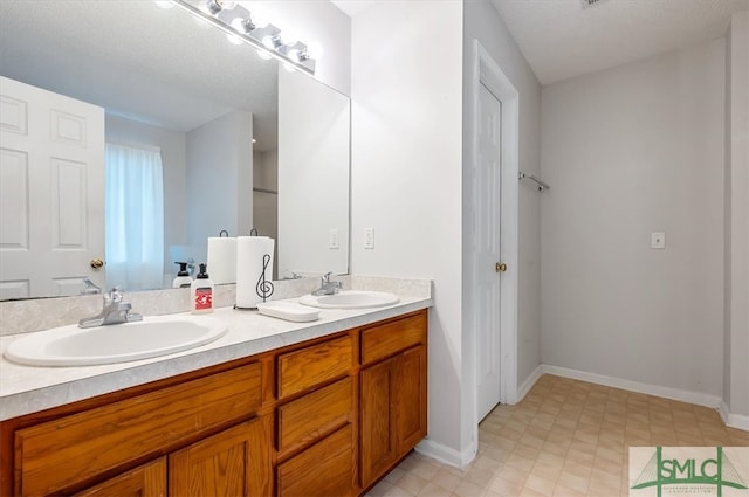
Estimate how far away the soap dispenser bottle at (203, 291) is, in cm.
133.5
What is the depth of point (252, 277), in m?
1.460
